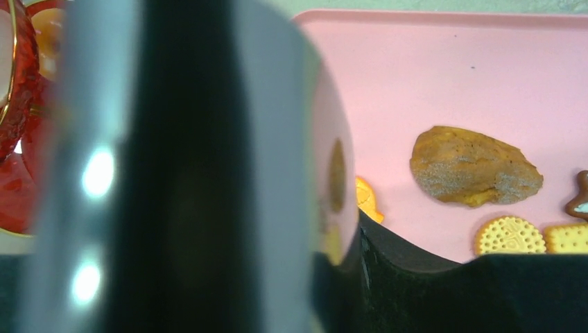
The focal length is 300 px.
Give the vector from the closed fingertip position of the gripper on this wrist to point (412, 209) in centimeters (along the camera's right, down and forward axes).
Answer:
(9.7, 1.7, 10.3)

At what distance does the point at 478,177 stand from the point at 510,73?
99 millimetres

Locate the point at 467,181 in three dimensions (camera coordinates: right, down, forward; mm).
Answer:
(129, 8, 229)

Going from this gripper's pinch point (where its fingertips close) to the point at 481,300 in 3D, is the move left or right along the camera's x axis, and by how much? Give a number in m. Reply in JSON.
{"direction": "right", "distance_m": 0.025}

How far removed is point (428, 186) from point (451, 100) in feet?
0.26

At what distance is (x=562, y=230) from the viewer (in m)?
0.23

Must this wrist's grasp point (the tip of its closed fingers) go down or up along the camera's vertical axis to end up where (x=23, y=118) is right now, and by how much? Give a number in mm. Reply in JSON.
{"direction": "up", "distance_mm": 47}

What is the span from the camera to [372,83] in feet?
0.89

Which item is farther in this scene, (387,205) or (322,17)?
(322,17)

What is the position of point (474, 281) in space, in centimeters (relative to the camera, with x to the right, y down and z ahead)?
(2.3, 1.5, 4.0)

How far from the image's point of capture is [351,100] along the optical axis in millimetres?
271

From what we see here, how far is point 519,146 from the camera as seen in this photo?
0.24 m

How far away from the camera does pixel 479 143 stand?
0.754ft

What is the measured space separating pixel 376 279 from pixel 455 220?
201mm

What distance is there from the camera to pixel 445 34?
263mm

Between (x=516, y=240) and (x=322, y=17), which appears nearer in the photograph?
(x=516, y=240)

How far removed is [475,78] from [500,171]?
0.09m

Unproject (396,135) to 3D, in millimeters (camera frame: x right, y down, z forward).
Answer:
(84, -31, 261)

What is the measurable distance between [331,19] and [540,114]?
0.646ft

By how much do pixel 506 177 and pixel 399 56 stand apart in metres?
0.13

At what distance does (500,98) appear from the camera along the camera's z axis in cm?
25.0

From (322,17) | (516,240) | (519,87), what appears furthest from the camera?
(322,17)

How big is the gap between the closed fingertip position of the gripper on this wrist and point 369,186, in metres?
0.12

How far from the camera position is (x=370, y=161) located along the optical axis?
26.2 cm

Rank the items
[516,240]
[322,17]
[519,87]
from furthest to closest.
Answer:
[322,17] > [519,87] > [516,240]

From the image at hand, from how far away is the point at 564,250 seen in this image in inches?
8.78
